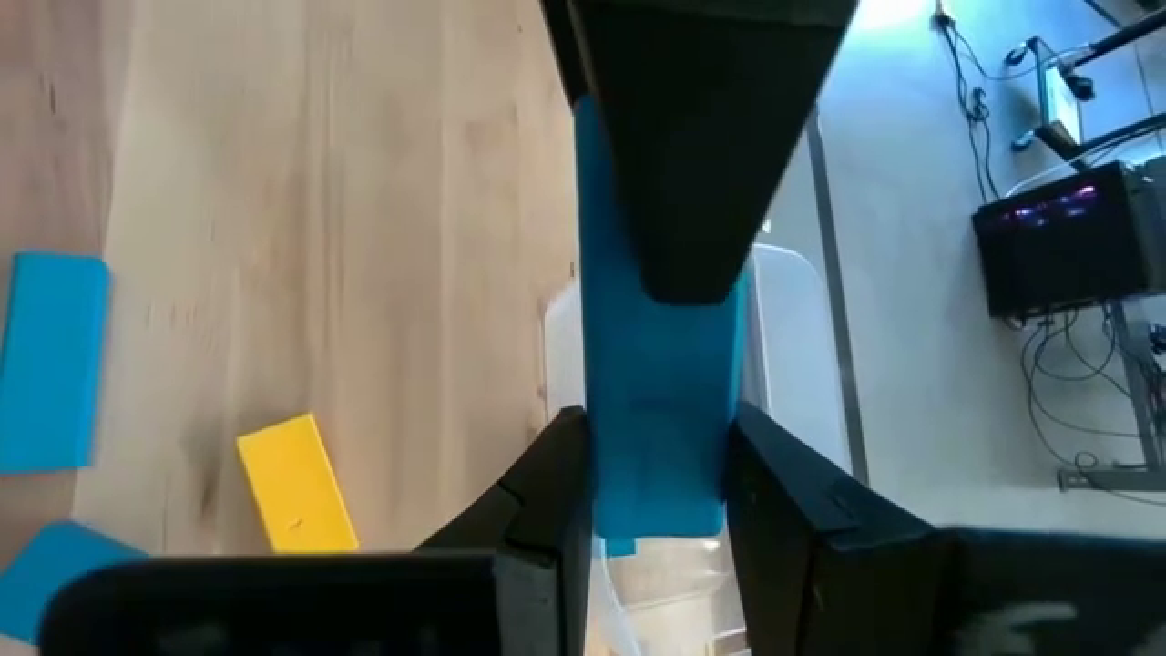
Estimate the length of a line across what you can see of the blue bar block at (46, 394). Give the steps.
Real span ≈ 7.5 cm
Edges: (39, 471), (61, 255)
Span in pixels = √((61 - 39)² + (471 - 255)²) = 217 px
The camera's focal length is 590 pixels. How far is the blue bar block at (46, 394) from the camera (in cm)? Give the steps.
Depth = focal length · real span / span in pixels = 590 · 7.5 / 217 = 20.4 cm
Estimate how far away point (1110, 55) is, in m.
3.205
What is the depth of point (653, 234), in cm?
7.5
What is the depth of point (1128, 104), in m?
3.177
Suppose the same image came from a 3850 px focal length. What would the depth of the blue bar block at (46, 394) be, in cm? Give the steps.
Depth = focal length · real span / span in pixels = 3850 · 7.5 / 217 = 133.1 cm
